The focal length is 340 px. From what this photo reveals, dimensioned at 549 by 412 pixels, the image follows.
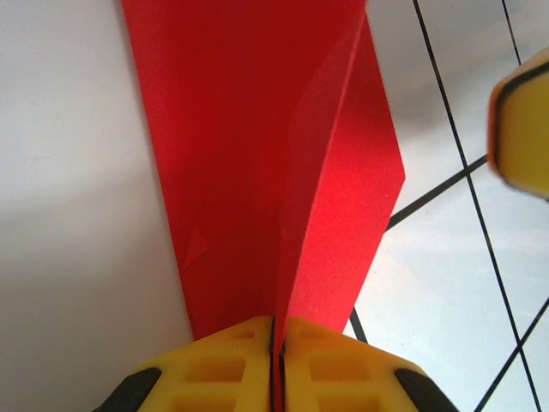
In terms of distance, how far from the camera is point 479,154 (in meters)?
0.178

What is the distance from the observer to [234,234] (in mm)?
96

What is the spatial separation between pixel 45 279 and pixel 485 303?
18.5cm

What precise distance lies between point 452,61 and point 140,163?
165 millimetres

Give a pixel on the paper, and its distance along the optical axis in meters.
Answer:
[257, 154], 0.102 meters

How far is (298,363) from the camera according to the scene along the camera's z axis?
0.066m

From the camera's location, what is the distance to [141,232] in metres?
0.084

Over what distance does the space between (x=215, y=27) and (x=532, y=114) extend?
8.3cm

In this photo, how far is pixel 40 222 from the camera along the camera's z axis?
0.073 metres

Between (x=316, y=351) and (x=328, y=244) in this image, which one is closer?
(x=316, y=351)

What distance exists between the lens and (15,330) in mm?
69

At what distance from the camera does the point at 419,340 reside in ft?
0.450

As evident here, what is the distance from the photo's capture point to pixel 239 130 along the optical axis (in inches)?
3.93

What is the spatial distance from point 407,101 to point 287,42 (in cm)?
6.6

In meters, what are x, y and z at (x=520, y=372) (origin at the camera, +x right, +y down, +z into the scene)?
(0.132, 0.088, 0.179)

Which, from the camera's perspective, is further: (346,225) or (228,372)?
(346,225)

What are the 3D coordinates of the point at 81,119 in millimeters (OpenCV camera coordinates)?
(-45, -21, 79)

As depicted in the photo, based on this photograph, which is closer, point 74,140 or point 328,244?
point 74,140
